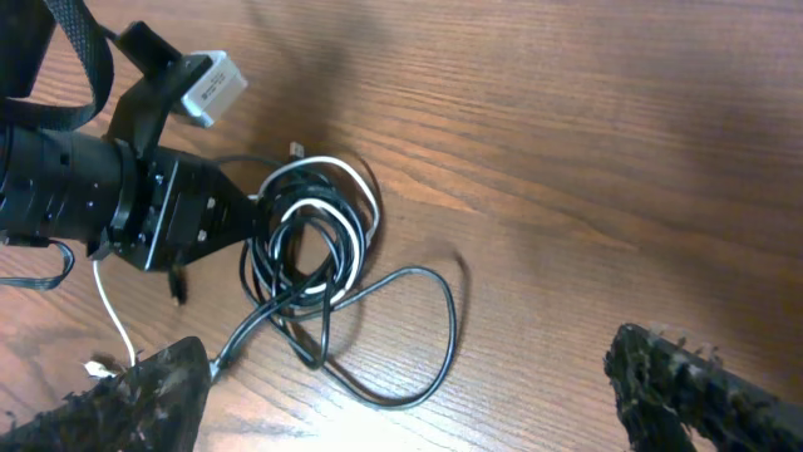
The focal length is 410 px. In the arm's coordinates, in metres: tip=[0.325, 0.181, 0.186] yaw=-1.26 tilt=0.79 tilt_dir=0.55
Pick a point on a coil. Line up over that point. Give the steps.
Coil: at (308, 239)
Spot straight below the gripper: (467, 369)
Gap right in the image ≈ -0.121 m
Gap up in the image ≈ 0.098 m
Image right, in the arm's axes = (cos(yaw), sin(yaw)) = (cos(-1.26), sin(-1.26)) = (0.306, -0.952)
Image up, in the arm's axes = (-sin(yaw), cos(yaw)) = (0.952, 0.306)
Move = gap right · image right + gap up · image up = -0.121 · (0.306, -0.952) + 0.098 · (0.952, 0.306) = (0.056, 0.145) m
New position = tip + move = (0.325, 0.181) + (0.056, 0.145) = (0.381, 0.326) m
Distance to move = √(0.056² + 0.145²) = 0.155 m
Lined up before the move (within 0.02 m)? 0.155 ≥ 0.02, so no
